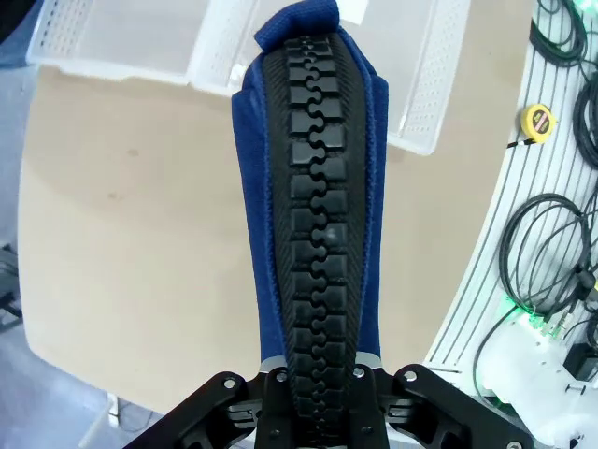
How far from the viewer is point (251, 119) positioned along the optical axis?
13.6 centimetres

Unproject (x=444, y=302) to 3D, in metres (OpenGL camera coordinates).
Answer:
(0.178, -0.090, -0.380)

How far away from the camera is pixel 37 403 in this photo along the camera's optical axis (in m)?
1.57

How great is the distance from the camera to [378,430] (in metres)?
0.08

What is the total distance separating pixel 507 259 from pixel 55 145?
0.71 m

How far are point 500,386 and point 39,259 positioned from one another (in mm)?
768

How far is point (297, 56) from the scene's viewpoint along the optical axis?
7.9cm

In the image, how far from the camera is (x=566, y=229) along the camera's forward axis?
1.642ft

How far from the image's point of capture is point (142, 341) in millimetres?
404

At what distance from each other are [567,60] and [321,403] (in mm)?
674

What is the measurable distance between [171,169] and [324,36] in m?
0.30

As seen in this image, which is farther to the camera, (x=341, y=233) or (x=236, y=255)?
(x=236, y=255)

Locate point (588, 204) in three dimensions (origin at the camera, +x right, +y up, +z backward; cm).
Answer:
(55.8, 4.7, -47.7)

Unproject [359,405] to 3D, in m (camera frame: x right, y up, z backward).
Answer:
(0.019, -0.054, -0.092)

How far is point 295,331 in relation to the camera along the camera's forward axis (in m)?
0.08

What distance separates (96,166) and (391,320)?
1.307 feet

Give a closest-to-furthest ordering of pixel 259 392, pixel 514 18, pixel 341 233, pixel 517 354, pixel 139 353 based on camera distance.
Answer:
pixel 341 233 < pixel 259 392 < pixel 514 18 < pixel 139 353 < pixel 517 354

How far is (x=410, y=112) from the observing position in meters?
0.32

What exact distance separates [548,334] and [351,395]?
1.913 ft

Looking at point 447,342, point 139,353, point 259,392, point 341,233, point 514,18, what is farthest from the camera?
point 447,342

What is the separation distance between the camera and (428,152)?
0.867 ft

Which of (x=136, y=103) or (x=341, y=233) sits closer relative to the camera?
(x=341, y=233)

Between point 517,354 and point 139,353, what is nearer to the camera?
point 139,353
